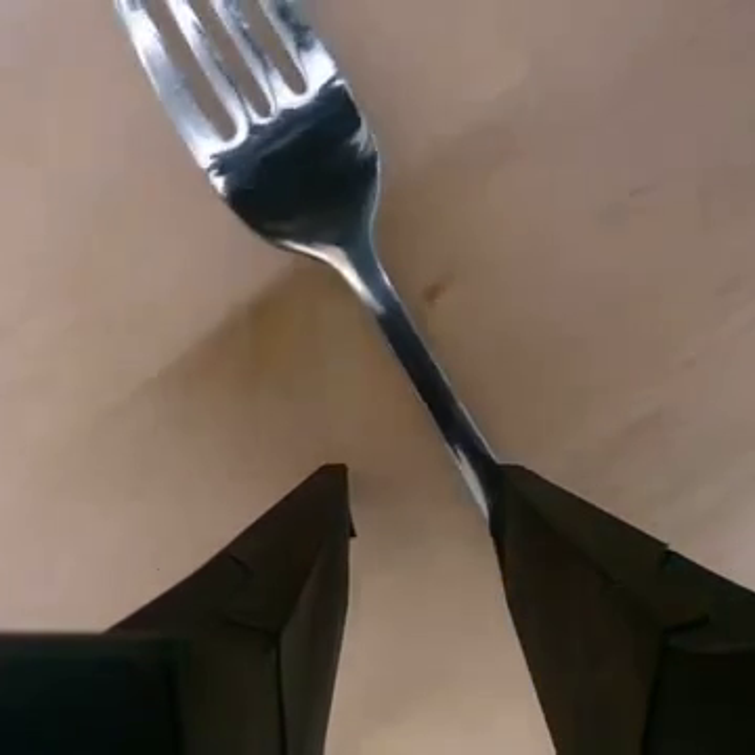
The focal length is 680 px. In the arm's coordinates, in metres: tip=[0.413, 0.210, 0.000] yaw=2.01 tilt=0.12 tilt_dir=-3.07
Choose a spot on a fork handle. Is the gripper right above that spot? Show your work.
Fork handle: pixel (412, 368)
Where the gripper would land: (428, 502)
Gap right in the image ≈ -0.003 m
Gap up in the image ≈ 0.022 m
Image right, in the arm's axes = (cos(yaw), sin(yaw)) = (cos(2.01), sin(2.01)) = (-0.425, 0.905)
Image up, in the arm's axes = (-sin(yaw), cos(yaw)) = (-0.905, -0.425)
Move = gap right × image right + gap up × image up = -0.003 × (-0.425, 0.905) + 0.022 × (-0.905, -0.425) = (-0.019, -0.012) m
Goal = tip + move = (0.413, 0.210) + (-0.019, -0.012) = (0.394, 0.198) m
Distance to move = √((-0.019)² + (-0.012)²) = 0.022 m
Lined up (within 0.02 m)? 0.022 ≥ 0.02, so no
